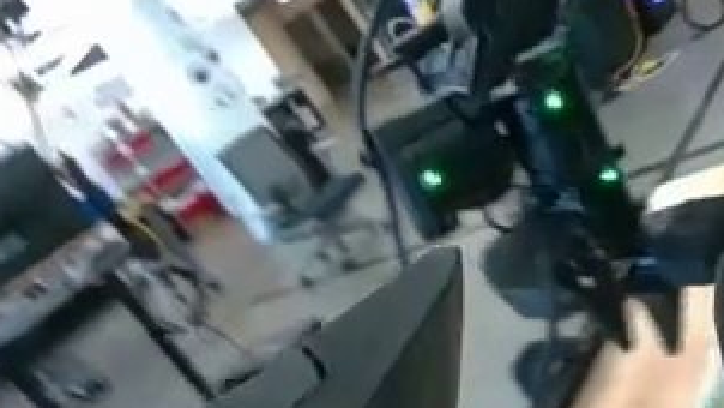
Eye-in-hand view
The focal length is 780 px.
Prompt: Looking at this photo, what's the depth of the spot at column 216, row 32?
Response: 4.93 m

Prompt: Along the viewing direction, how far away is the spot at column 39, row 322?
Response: 3.10 m

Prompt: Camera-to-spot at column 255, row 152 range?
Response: 4.97 m

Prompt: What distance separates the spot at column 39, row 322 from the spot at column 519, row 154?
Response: 2.94 m

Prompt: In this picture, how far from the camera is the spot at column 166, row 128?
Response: 4.91 m

